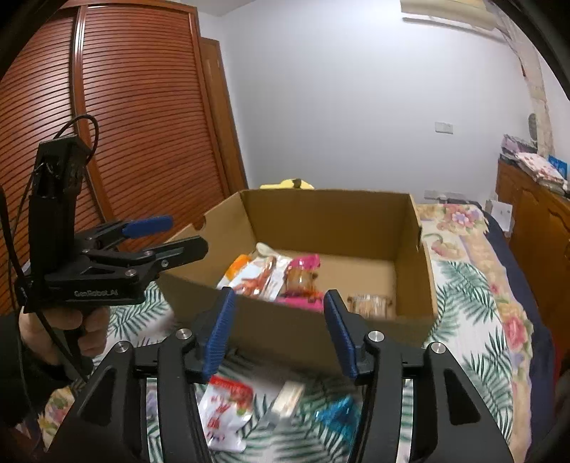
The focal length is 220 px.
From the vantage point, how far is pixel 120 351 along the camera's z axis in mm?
60

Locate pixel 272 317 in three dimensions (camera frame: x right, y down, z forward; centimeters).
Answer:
(-0.5, 6.5, 16.7)

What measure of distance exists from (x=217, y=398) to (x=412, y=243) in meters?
0.29

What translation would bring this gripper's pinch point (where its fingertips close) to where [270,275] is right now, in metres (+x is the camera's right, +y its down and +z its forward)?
(-0.015, 0.023, 0.205)

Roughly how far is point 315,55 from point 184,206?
5.460ft

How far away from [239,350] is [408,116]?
1952 mm

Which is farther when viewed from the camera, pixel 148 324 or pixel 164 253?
pixel 148 324

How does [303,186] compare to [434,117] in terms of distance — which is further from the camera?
[434,117]

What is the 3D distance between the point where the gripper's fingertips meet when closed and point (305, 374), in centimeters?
14.5

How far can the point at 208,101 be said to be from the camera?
39.72 inches

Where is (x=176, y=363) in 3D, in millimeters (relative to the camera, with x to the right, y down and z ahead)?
(-37, 45, 62)

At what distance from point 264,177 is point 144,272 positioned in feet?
7.49

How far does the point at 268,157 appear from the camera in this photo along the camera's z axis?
84.73 inches

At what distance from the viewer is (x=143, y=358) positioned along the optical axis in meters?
0.07

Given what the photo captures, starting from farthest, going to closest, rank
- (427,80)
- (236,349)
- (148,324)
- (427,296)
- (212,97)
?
(427,80) > (212,97) > (148,324) > (236,349) > (427,296)

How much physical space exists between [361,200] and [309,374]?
0.842ft

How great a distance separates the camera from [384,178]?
69.81 inches

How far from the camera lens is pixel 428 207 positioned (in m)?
0.99

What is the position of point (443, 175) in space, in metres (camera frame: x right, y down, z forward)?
(1.448, -0.543, 1.484)

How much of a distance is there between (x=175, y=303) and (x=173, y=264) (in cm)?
14.5

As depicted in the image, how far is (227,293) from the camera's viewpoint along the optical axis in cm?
11.0

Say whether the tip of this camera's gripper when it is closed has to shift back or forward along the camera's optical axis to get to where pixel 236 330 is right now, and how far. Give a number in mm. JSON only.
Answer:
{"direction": "forward", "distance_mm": 83}

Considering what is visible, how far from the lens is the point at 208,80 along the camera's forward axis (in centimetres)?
96.3

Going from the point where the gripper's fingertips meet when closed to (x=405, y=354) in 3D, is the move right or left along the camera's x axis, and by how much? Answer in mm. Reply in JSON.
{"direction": "right", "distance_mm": 50}

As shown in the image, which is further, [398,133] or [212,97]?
[398,133]

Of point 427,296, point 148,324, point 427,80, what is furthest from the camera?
point 427,80

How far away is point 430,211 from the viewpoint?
0.96 meters
